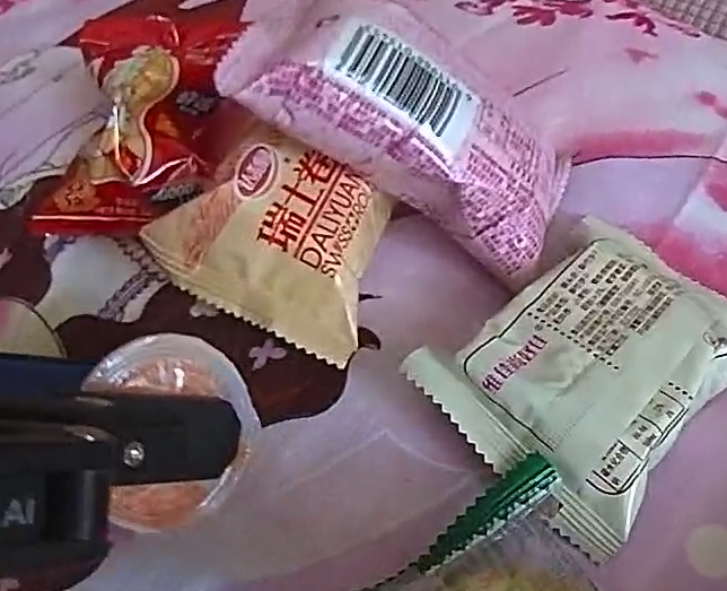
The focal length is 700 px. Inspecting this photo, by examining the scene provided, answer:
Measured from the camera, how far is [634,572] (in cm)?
13.6

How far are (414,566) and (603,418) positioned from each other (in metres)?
0.052

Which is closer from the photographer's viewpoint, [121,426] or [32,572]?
[32,572]

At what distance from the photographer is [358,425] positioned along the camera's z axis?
6.75 inches

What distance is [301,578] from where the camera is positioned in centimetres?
15.0

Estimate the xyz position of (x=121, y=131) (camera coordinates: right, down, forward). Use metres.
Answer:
(-0.078, -0.053, 0.207)

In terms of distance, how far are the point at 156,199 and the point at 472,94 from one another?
104 mm

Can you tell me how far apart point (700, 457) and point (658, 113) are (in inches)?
5.31

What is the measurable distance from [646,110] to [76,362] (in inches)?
8.01

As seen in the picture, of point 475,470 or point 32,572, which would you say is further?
point 475,470

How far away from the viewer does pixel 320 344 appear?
0.563ft

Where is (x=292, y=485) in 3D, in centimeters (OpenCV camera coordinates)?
(-1.8, 4.5, 16.5)

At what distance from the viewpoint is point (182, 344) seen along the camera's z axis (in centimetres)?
15.3

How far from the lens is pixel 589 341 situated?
15.8 cm

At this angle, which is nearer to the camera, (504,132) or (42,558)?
(42,558)

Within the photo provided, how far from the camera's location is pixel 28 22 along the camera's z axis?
339 millimetres

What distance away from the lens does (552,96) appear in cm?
24.0
